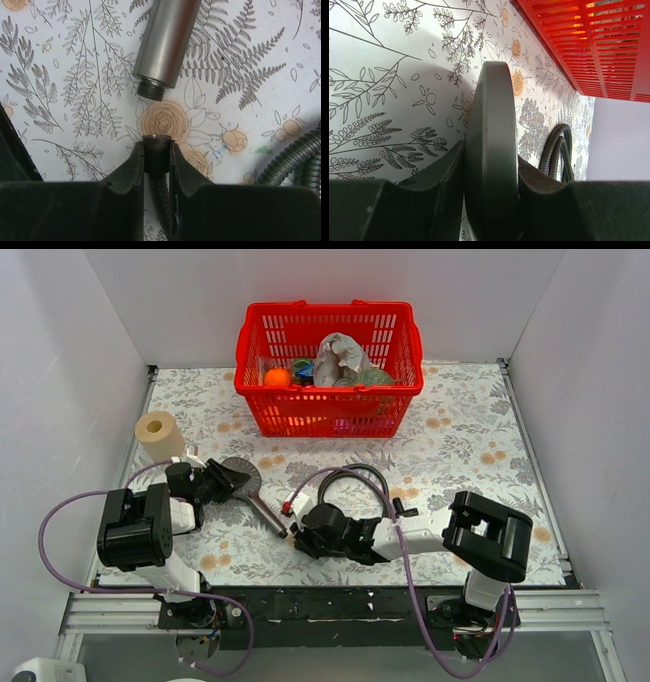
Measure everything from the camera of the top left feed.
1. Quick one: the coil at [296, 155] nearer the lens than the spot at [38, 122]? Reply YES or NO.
YES
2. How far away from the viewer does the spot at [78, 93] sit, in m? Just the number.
0.166
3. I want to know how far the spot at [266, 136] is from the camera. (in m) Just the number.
0.152
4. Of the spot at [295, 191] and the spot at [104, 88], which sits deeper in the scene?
spot at [104, 88]
